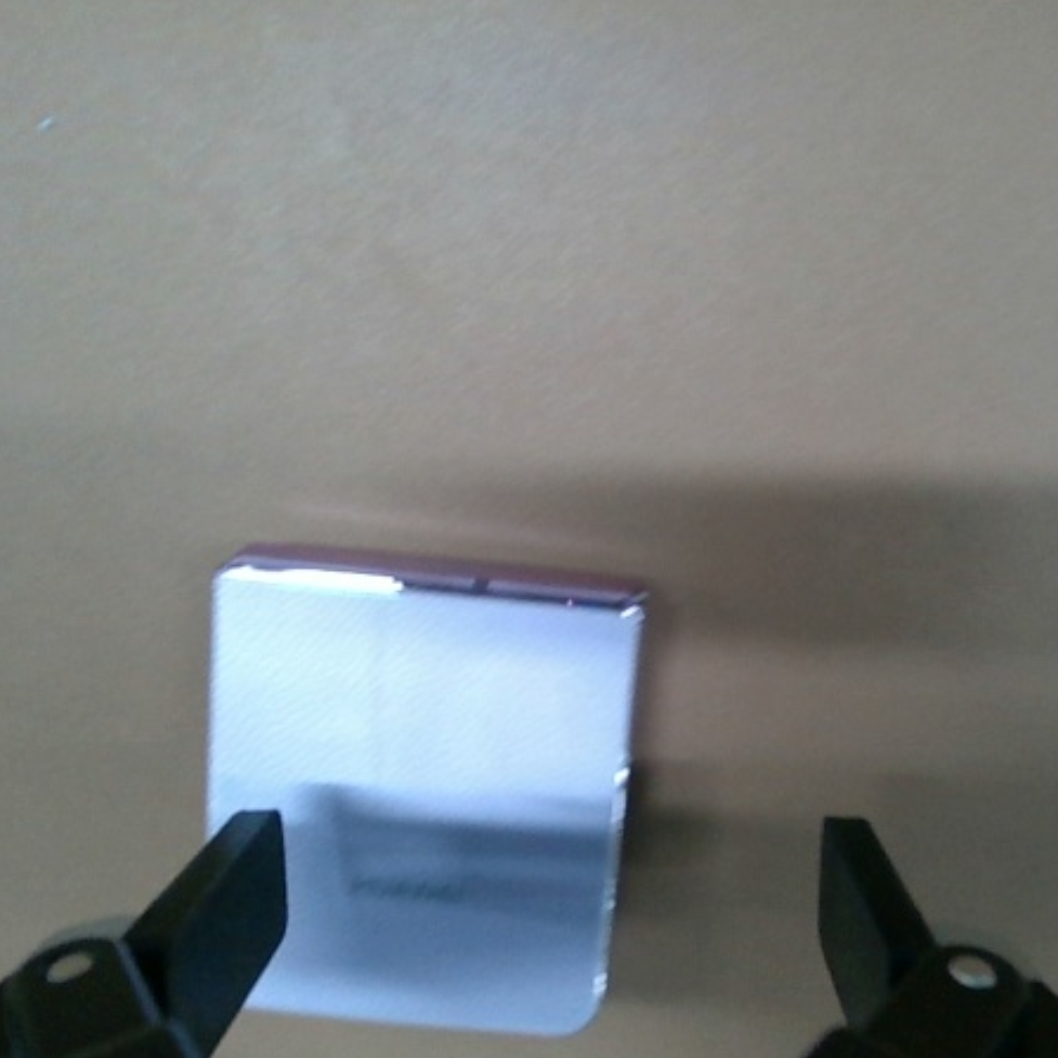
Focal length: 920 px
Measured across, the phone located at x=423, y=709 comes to 7 cm.
